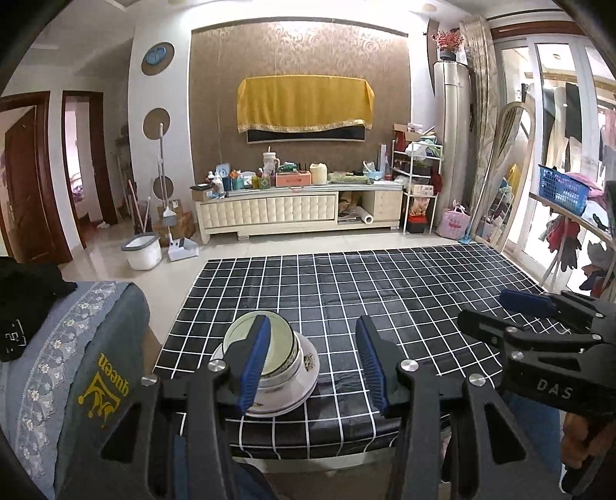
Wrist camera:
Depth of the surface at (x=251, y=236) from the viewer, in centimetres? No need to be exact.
195
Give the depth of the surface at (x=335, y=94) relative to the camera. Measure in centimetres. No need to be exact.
166
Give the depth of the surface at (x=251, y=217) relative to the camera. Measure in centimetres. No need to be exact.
182
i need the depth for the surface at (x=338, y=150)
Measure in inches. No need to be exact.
77
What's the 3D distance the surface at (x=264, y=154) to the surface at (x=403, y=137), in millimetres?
1222
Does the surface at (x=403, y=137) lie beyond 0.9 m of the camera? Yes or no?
Yes
